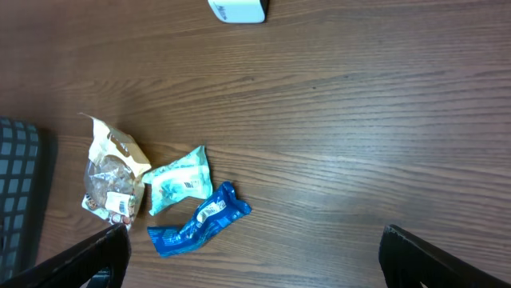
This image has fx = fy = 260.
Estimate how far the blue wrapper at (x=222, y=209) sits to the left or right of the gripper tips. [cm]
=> 4.7 cm left, more or less.
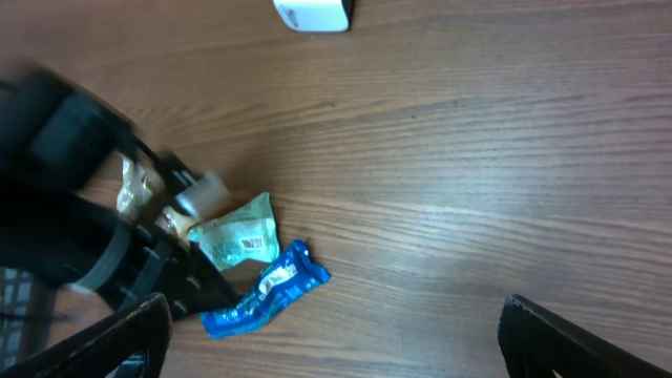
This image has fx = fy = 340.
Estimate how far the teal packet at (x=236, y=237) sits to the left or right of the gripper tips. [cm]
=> 11.8 cm left, more or less.
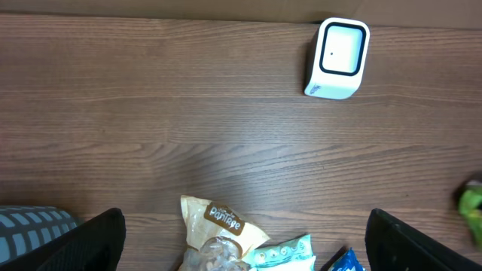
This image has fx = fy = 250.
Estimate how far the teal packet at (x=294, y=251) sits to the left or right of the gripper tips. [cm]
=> 8.6 cm right, more or less.
